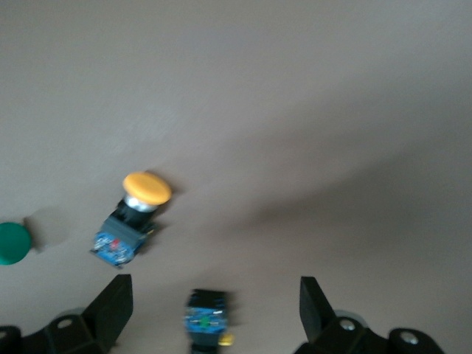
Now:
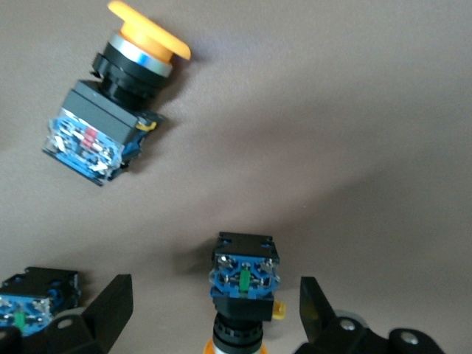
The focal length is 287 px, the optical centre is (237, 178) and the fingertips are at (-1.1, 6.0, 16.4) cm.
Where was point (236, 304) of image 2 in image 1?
[201, 336]
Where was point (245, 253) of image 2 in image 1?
[203, 306]
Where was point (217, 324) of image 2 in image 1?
[193, 348]
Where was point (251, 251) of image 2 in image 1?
[207, 304]
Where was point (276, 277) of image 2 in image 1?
[224, 320]
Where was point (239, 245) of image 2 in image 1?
[201, 300]
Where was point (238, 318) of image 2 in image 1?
[203, 345]
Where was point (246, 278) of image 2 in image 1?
[205, 321]
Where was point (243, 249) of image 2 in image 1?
[203, 303]
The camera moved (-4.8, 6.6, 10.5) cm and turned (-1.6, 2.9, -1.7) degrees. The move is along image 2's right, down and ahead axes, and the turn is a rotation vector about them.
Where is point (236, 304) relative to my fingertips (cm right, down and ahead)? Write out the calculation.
Match in image 1: (201, 336)
Lens distortion: small
With the camera's turn undone = (201, 336) rotated by (1.6, -2.9, 1.7) degrees = (182, 326)
Parallax in x = 182 − 236 = -54 px
Pixels from centre = 182 − 237 = -55 px
Depth = (focal length × move right − pixels from centre × move ahead) ÷ parallax = (287 × (-4.8) − (-55) × 10.5) ÷ (-54) = (-1377.6 − (-577.5)) ÷ (-54) = -800.1 ÷ (-54) = 14.8 cm
Right of the camera = (x − centre x) × depth ÷ focal length = (236 − 237) × 14.8 ÷ 287 = -0.1 cm
Down from the camera = (y − centre y) × depth ÷ focal length = (304 − 178) × 14.8 ÷ 287 = 6.5 cm
Offset = (right, down, depth) − fingertips = (-0.1, 6.5, 14.8) − (-1.1, 6.0, 16.4) = (1.0, 0.5, -1.6) cm
Would closing now pinch that exact spot? yes
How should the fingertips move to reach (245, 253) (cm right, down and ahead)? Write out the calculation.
Match in image 1: (203, 306)
Lens distortion: small
With the camera's turn undone = (203, 306) rotated by (1.6, -2.9, 1.7) degrees = (185, 296)
Parallax in x = 185 − 245 = -60 px
Pixels from centre = 185 − 237 = -52 px
Depth = (focal length × move right − pixels from centre × move ahead) ÷ parallax = (287 × (-4.8) − (-52) × 10.5) ÷ (-60) = (-1377.6 − (-546)) ÷ (-60) = -831.6 ÷ (-60) = 13.9 cm
Right of the camera = (x − centre x) × depth ÷ focal length = (245 − 237) × 13.9 ÷ 287 = 0.4 cm
Down from the camera = (y − centre y) × depth ÷ focal length = (253 − 178) × 13.9 ÷ 287 = 3.6 cm
Offset = (right, down, depth) − fingertips = (0.4, 3.6, 13.9) − (-1.1, 6.0, 16.4) = (1.5, -2.4, -2.5) cm
Would closing now pinch that exact spot? no
